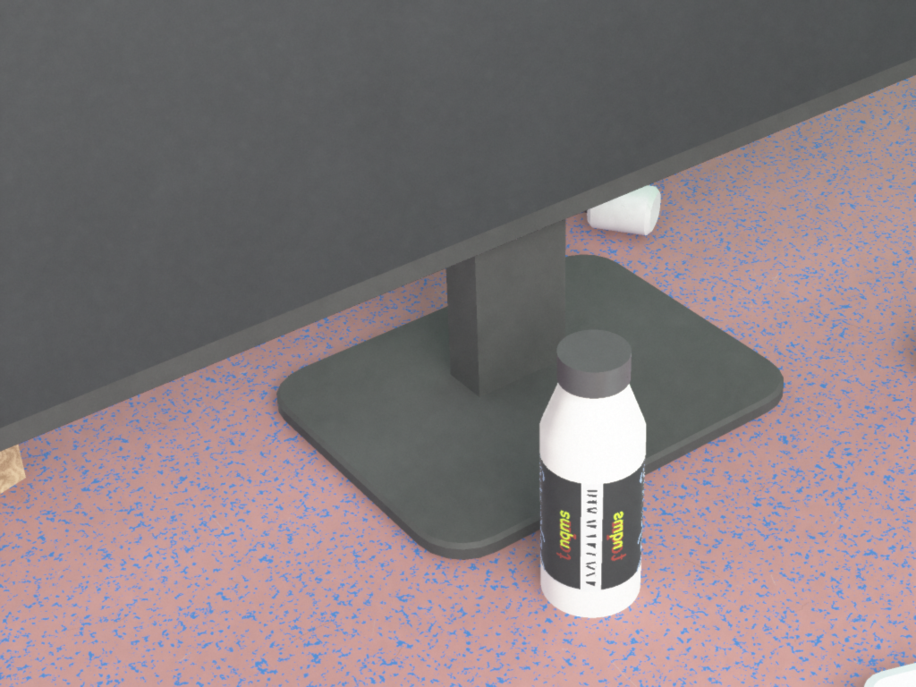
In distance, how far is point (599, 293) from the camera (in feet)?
3.054

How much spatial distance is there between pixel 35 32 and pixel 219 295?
0.148 meters

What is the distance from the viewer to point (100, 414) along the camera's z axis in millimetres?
872

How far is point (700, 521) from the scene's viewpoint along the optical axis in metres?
0.789

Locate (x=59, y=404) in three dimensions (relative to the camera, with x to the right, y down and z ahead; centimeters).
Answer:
(-16.2, 2.5, 69.3)

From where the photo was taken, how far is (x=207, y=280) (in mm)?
708

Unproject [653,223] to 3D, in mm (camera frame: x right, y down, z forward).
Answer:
(114, -70, 997)

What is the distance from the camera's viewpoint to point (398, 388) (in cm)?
86.5

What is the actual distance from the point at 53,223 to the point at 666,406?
33.2 cm

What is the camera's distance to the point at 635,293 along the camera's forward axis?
93.0 centimetres

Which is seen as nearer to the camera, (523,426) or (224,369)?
(523,426)

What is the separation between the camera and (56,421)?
69.6cm

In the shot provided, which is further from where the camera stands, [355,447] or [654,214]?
[654,214]

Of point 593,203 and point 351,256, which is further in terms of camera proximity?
point 593,203

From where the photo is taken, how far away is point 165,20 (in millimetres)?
640

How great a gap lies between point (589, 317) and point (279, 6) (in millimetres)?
306

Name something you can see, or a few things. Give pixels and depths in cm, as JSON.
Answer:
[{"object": "monitor", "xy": [377, 182], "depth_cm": 73.9}]

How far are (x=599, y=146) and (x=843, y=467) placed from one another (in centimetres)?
19.3
